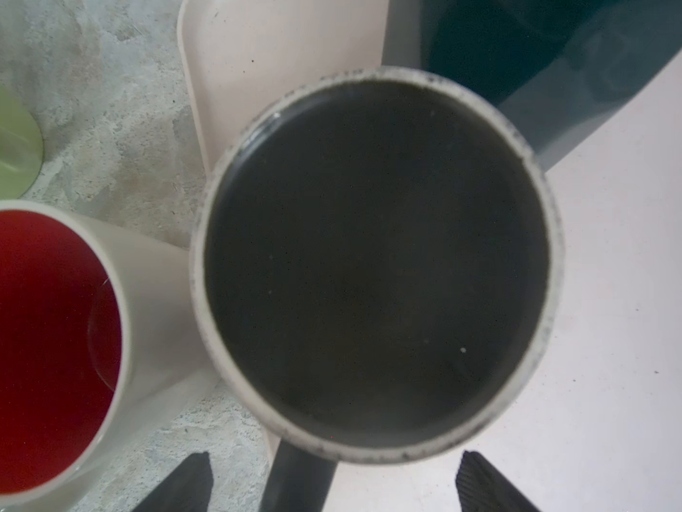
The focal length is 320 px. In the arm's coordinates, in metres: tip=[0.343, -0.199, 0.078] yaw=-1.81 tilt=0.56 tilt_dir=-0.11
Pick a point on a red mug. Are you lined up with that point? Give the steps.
Red mug: at (3, 350)
Going straight down, the gripper lands at: (337, 461)
Error right in the picture ≈ -0.132 m
Error up in the picture ≈ 0.027 m
Picture right, in the arm's axes = (cos(yaw), sin(yaw)) = (cos(-1.81), sin(-1.81)) = (-0.237, -0.972)
Picture up, in the arm's axes = (-sin(yaw), cos(yaw)) = (0.972, -0.237)
Move = error right · picture right + error up · picture up = -0.132 · (-0.237, -0.972) + 0.027 · (0.972, -0.237) = (0.058, 0.122) m
Target = tip + move = (0.343, -0.199) + (0.058, 0.122) = (0.401, -0.077) m
Length of the move = √(0.058² + 0.122²) = 0.135 m
Lined up (within 0.02 m)? 0.135 ≥ 0.02, so no
